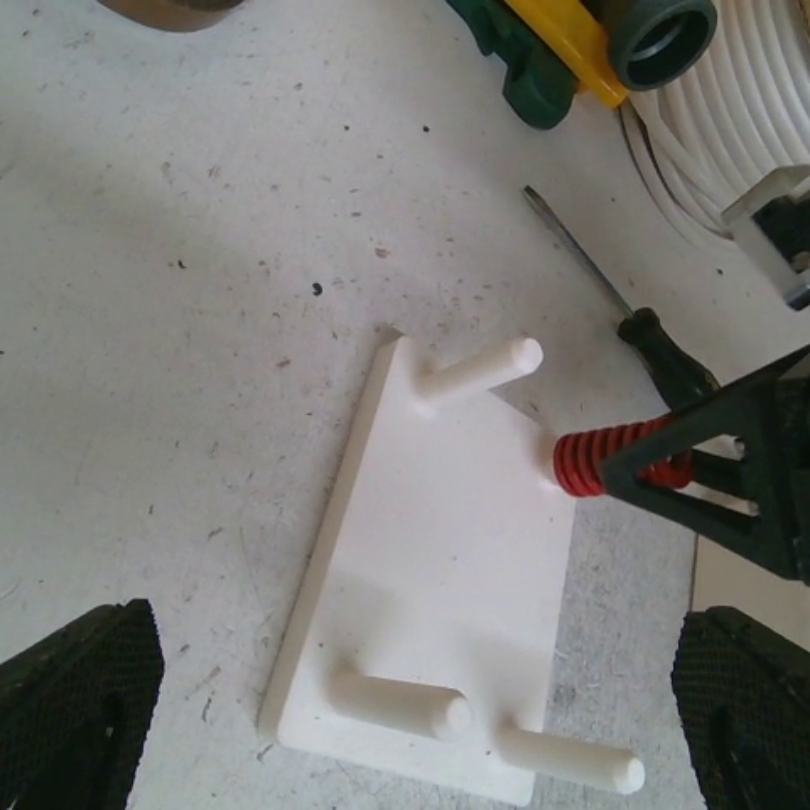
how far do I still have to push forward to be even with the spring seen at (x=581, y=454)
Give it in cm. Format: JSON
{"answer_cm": 18.3}
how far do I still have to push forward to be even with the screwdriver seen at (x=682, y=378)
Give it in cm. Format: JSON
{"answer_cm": 29.5}
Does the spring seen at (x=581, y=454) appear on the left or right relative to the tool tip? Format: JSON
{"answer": "right"}
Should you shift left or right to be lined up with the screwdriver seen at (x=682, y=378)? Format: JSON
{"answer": "right"}
